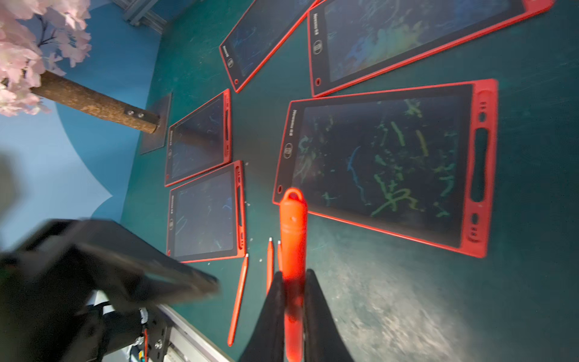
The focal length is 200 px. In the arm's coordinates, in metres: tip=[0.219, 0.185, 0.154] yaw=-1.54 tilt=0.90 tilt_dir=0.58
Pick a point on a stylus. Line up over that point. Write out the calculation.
Stylus: pixel (292, 225)
Going straight down, the gripper lands at: (291, 285)
Gap right in the picture ~ 0.013 m
Gap up in the picture ~ 0.025 m
Picture right, in the arm's axes = (cos(yaw), sin(yaw)) = (cos(-1.54), sin(-1.54)) = (0.031, -1.000)
Picture up, in the arm's axes = (-sin(yaw), cos(yaw)) = (1.000, 0.031)
Move = gap right * picture right + gap up * picture up = 0.013 * (0.031, -1.000) + 0.025 * (1.000, 0.031) = (0.025, -0.012) m
Goal = tip + move = (0.219, 0.185) + (0.025, -0.012) = (0.244, 0.173) m
Length of the move = sqrt(0.025**2 + (-0.012)**2) = 0.028 m
Already lined up (within 0.02 m)? 0.028 >= 0.02, so no
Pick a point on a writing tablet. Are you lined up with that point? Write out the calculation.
Writing tablet: pixel (385, 166)
Going straight down, the gripper lands at: (291, 285)
Gap right in the picture ~ 0.027 m
Gap up in the picture ~ 0.085 m
Picture right, in the arm's axes = (cos(yaw), sin(yaw)) = (cos(-1.54), sin(-1.54)) = (0.031, -1.000)
Picture up, in the arm's axes = (-sin(yaw), cos(yaw)) = (1.000, 0.031)
Move = gap right * picture right + gap up * picture up = 0.027 * (0.031, -1.000) + 0.085 * (1.000, 0.031) = (0.086, -0.024) m
Goal = tip + move = (0.219, 0.185) + (0.086, -0.024) = (0.305, 0.161) m
Length of the move = sqrt(0.086**2 + (-0.024)**2) = 0.089 m
Lined up (within 0.02 m)? 0.089 >= 0.02, so no
